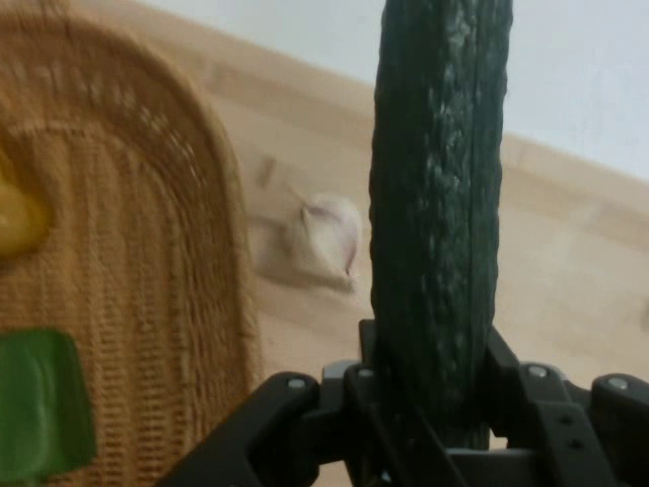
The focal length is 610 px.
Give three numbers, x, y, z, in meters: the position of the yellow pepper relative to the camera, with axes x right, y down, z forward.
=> (-0.160, -0.016, 0.332)
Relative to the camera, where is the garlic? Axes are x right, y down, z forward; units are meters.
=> (-0.001, -0.004, 0.341)
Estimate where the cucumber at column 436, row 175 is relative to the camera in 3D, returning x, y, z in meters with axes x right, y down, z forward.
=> (0.025, -0.015, 0.138)
